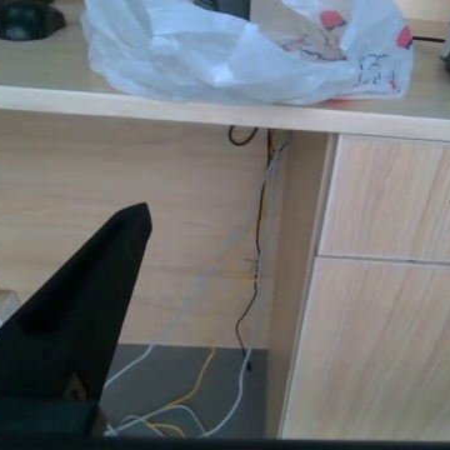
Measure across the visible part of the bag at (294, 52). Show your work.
Actual span ≈ 28.1 cm
Endpoints: (89, 52), (413, 52)
Apparent span = 413 - 89 = 324 px
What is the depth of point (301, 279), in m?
0.48
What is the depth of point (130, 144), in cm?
84.1
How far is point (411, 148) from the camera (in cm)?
36.1
